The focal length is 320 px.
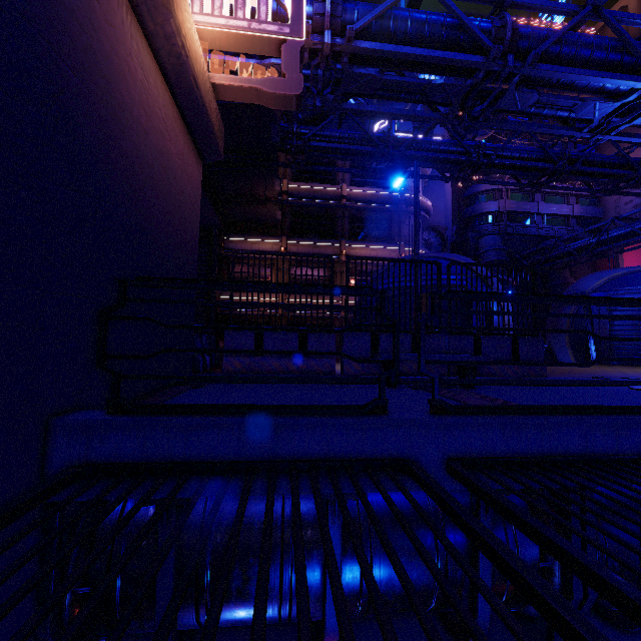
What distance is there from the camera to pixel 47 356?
8.74 feet

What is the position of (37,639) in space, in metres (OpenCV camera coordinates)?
(-2.34, 2.64, 2.65)

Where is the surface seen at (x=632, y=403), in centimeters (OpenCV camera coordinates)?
(498, 132, 512)

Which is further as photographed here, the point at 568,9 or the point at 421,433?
the point at 568,9

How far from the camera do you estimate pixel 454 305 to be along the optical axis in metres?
13.6

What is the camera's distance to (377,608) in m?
1.32

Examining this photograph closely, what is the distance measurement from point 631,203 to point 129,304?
55747 millimetres

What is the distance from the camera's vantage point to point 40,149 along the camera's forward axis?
252 cm

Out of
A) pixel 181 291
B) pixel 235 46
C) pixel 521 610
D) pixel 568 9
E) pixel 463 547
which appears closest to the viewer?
pixel 463 547

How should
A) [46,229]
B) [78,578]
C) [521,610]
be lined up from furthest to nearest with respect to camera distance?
[521,610], [46,229], [78,578]

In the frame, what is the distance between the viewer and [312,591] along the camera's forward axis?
313 cm

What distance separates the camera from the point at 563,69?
29.3ft

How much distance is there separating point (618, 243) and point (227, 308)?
1163 inches

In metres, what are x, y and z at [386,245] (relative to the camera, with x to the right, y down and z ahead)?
(5.49, -6.25, 26.84)

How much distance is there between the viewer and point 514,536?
3430 mm

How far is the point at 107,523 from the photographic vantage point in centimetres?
310

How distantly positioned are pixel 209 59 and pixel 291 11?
3.33 metres

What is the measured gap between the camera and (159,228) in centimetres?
491

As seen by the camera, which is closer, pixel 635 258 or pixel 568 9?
pixel 568 9

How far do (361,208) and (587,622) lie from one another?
28.5 metres

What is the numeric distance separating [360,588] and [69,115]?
5.19 metres

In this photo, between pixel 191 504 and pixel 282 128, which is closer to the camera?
pixel 191 504

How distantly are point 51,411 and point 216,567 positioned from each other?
6.79 feet
